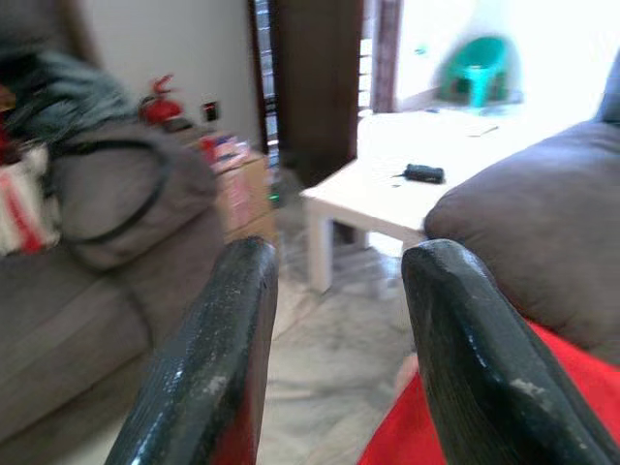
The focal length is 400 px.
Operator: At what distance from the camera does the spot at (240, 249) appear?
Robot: 8.9 centimeters
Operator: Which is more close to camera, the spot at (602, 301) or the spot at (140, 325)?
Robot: the spot at (602, 301)
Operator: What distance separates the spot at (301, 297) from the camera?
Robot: 121.5 centimeters
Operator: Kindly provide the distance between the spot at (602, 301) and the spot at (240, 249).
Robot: 57.5 centimeters
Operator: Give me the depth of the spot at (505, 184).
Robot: 59.7 centimeters
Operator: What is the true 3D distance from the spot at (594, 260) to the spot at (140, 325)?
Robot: 77.2 centimeters
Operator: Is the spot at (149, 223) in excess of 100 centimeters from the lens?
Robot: nope
